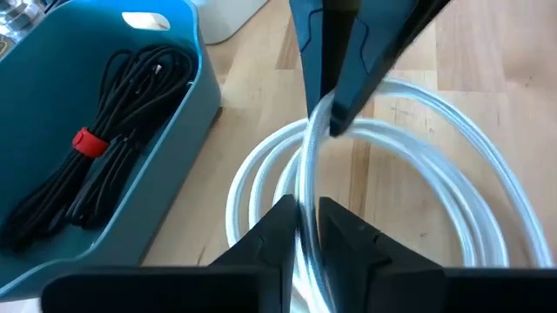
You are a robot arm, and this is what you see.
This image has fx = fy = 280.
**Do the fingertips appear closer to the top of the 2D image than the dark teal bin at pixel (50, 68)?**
no

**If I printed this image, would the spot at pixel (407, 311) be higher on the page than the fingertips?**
no

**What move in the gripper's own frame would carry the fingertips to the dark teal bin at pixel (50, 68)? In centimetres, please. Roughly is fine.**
left 19 cm / up 5 cm / forward 14 cm

